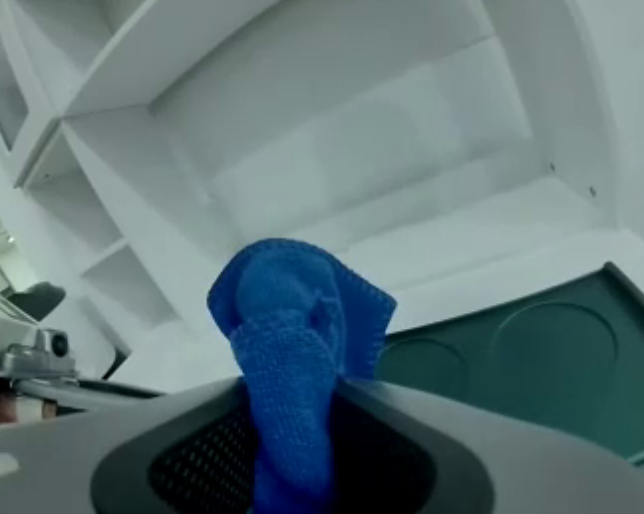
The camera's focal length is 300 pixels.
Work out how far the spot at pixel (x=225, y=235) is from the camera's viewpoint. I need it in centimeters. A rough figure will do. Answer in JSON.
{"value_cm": 72}
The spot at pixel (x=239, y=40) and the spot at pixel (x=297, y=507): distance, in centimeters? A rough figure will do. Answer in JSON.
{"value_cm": 68}
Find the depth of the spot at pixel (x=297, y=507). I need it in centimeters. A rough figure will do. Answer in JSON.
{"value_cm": 8}
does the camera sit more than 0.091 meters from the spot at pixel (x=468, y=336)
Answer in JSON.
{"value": true}
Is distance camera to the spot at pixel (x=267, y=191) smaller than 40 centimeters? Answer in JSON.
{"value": false}
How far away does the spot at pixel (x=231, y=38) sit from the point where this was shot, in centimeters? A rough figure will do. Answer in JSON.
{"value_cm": 50}
